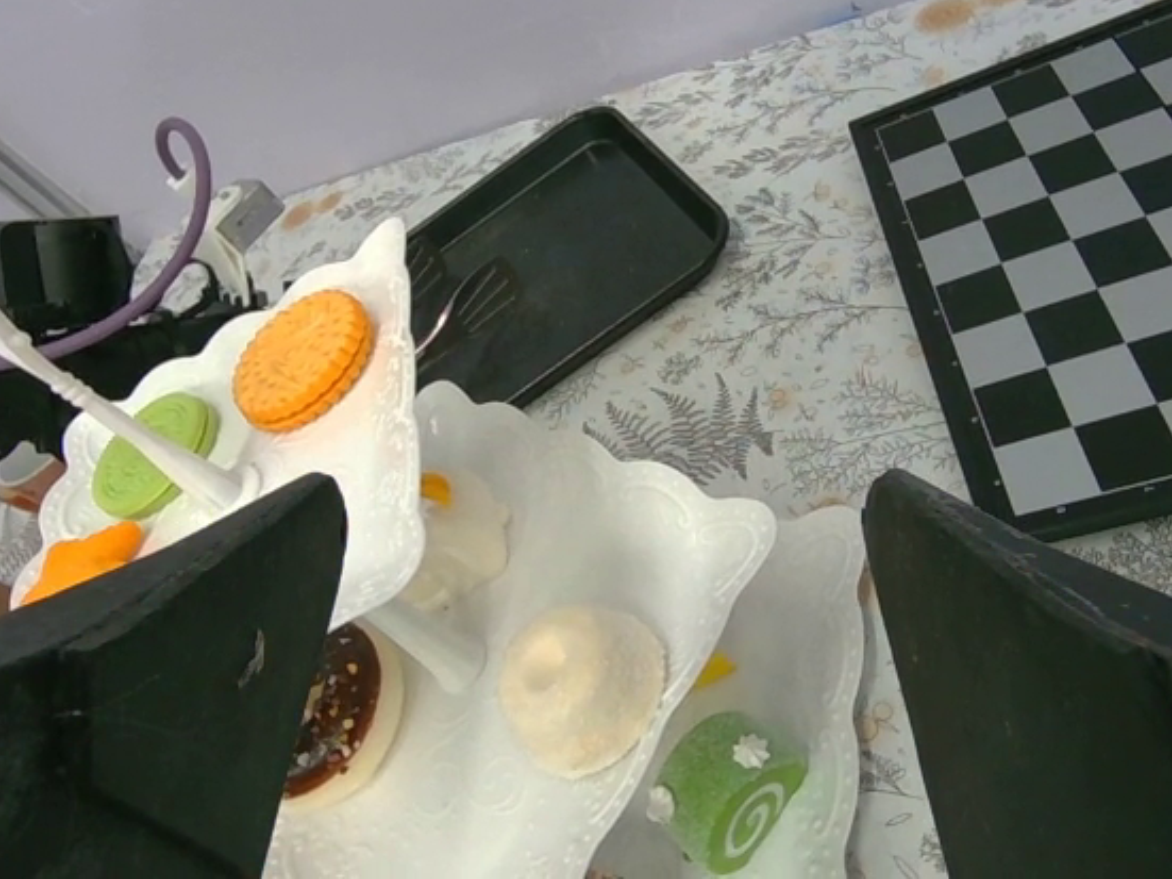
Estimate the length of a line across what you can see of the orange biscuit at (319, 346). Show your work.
Real size ≈ 4.7 cm
Opposite edges: (243, 411), (365, 309)
Size in the image = √((365 − 243)² + (411 − 309)²) = 159 px
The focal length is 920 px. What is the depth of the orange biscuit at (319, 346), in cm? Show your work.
Distance from the camera = focal length × real size / size in the image = 920 × 4.7 / 159 = 27.2 cm
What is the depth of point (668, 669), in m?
0.300
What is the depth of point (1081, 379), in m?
0.425
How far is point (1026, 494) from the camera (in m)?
0.406
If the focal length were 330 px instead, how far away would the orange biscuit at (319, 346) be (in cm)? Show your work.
Distance from the camera = focal length × real size / size in the image = 330 × 4.7 / 159 = 9.8 cm
